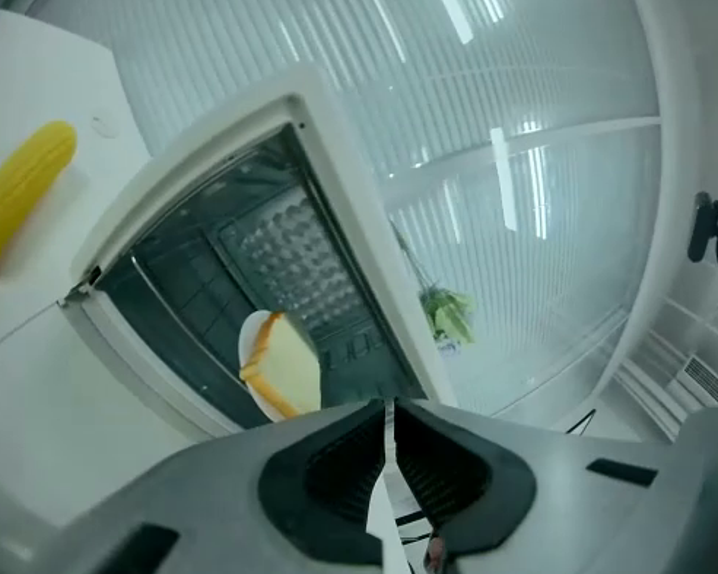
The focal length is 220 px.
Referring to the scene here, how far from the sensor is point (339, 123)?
10.0 centimetres

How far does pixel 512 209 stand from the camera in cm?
42.5

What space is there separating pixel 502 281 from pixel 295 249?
511mm

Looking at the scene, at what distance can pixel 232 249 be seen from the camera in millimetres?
353

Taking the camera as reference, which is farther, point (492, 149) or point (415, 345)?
point (492, 149)

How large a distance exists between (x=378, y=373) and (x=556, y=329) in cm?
79.2

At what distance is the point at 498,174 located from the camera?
1.263ft

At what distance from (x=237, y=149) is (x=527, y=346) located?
93.2cm

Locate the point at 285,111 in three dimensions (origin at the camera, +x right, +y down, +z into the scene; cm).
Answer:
(-4.2, -9.6, 10.1)

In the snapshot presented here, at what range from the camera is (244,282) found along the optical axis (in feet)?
1.228

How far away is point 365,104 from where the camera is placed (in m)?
0.310

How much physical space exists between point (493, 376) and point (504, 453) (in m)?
0.845

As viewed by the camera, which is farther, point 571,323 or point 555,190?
point 571,323

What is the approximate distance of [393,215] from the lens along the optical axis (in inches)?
15.99

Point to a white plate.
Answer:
(251, 341)

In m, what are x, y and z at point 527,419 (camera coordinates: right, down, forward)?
(1.022, 0.830, 1.004)

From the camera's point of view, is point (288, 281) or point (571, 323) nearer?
point (288, 281)

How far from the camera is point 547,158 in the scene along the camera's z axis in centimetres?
36.9
